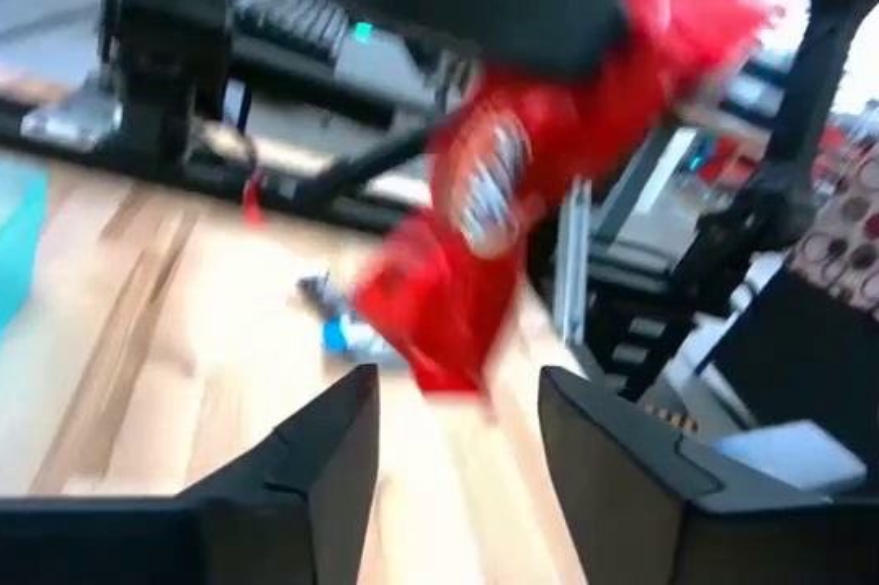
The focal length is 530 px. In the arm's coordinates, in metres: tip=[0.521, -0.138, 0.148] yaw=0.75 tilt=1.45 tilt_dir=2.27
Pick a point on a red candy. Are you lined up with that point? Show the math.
Red candy: pixel (482, 209)
Going straight down, the gripper lands at: (462, 387)
Error right in the image ≈ -0.010 m (as if seen from straight overhead; perspective puts the point's pixel right of the landing spot)
Error up in the image ≈ 0.009 m
Image right, in the arm's axes = (cos(yaw), sin(yaw)) = (cos(0.75), sin(0.75)) = (0.732, 0.682)
Image up, in the arm's axes = (-sin(yaw), cos(yaw)) = (-0.682, 0.732)
Move = error right * image right + error up * image up = -0.010 * (0.732, 0.682) + 0.009 * (-0.682, 0.732) = (-0.013, 0.000) m
Goal = tip + move = (0.521, -0.138) + (-0.013, 0.000) = (0.508, -0.138) m
Distance to move = sqrt((-0.013)^2 + 0.000^2) = 0.013 m
Lined up (within 0.02 m)? 0.013 < 0.02, so yes
